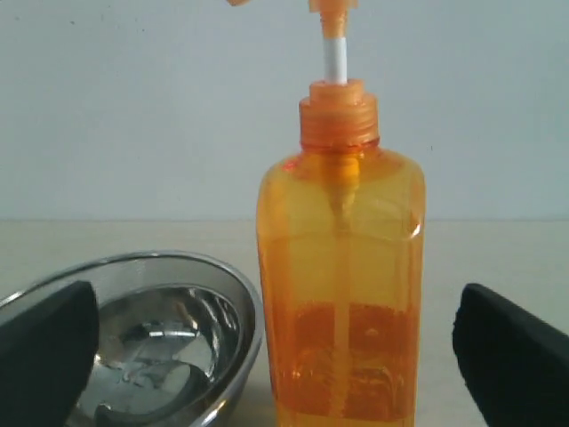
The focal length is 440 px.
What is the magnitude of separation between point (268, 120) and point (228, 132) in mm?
56

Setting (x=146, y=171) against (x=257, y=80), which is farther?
(x=146, y=171)

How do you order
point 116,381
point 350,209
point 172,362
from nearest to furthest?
1. point 116,381
2. point 350,209
3. point 172,362

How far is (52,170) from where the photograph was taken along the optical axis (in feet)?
2.083

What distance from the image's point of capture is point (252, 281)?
0.480 meters

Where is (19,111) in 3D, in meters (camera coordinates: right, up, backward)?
(-0.361, 0.114, -0.605)

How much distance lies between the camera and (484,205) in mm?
549

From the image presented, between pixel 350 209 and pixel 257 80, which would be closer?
pixel 350 209

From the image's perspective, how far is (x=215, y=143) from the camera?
1.893 ft

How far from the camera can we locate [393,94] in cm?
51.1

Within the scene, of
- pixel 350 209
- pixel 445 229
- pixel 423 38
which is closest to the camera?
pixel 350 209

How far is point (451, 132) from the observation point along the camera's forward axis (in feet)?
1.702

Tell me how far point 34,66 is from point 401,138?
1.569 ft

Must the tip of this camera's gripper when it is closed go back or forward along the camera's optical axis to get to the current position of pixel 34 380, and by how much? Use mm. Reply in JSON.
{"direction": "back", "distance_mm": 49}

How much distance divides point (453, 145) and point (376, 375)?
1.253 feet

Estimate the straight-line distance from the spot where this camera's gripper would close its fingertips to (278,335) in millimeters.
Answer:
94

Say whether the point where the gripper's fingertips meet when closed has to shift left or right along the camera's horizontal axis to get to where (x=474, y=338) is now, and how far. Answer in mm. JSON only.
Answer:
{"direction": "right", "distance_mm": 39}

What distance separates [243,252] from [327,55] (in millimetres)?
383

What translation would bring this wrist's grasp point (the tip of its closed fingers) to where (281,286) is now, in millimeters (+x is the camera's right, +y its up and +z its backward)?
(0, -9, -75)

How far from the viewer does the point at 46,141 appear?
2.027ft

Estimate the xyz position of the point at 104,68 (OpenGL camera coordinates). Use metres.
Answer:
(-0.226, 0.160, -0.561)

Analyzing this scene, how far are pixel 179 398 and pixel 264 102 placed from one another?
355mm

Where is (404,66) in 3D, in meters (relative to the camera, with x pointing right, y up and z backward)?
(0.137, 0.145, -0.497)

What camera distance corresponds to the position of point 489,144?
0.517 meters

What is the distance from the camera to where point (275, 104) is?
542 millimetres

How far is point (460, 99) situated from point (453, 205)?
0.135 metres

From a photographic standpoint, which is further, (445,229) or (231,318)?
(445,229)
